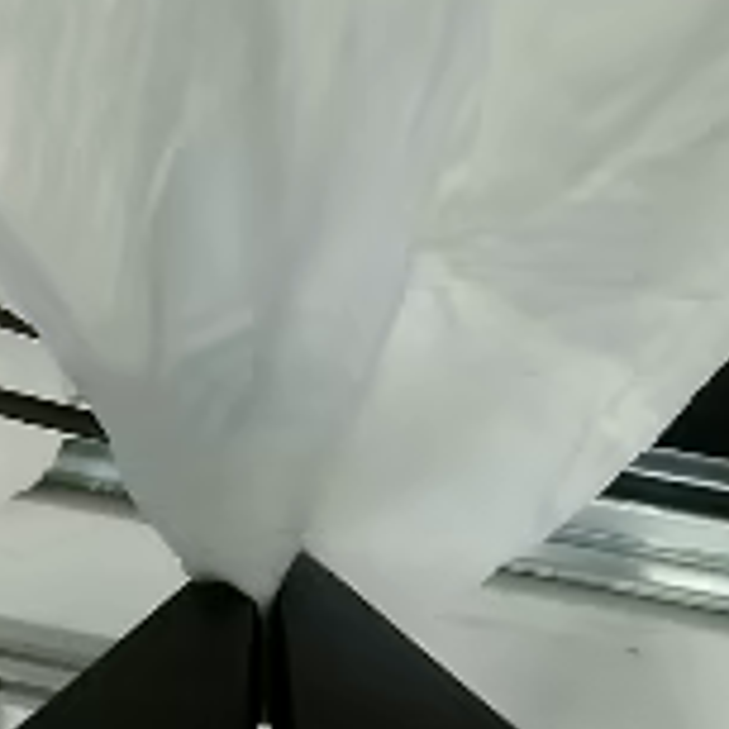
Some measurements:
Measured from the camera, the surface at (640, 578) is 45 cm away.
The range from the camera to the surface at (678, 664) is 46 cm.
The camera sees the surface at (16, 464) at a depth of 42 cm.
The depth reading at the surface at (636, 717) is 46 cm.
